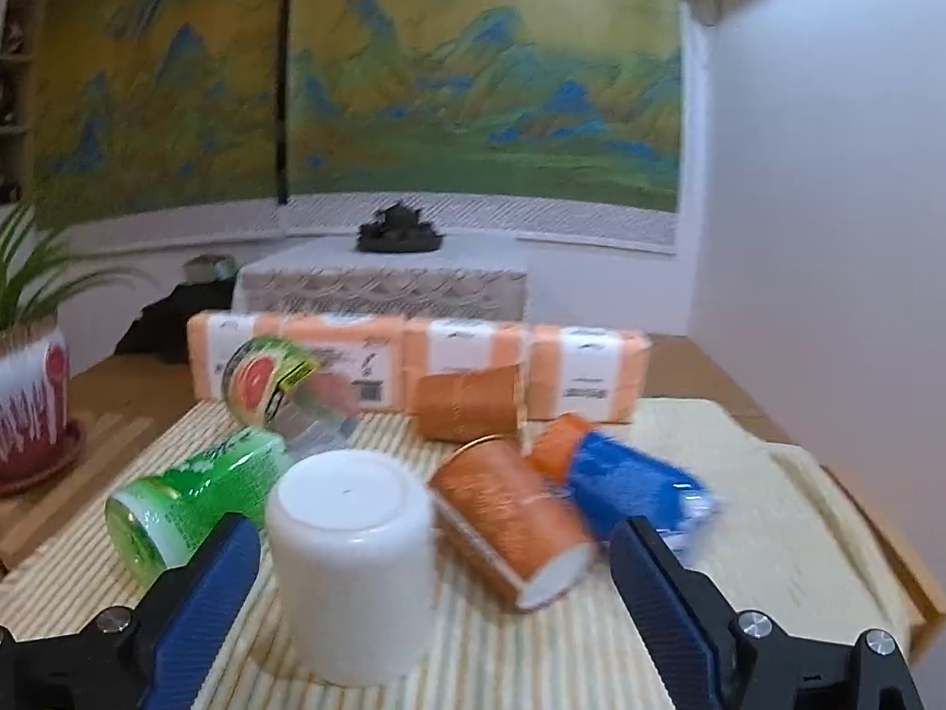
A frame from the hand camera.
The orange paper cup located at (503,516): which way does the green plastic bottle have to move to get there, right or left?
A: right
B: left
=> A
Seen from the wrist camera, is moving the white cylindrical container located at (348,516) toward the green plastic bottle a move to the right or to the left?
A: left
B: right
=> A
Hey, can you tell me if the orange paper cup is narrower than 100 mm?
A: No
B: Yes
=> B
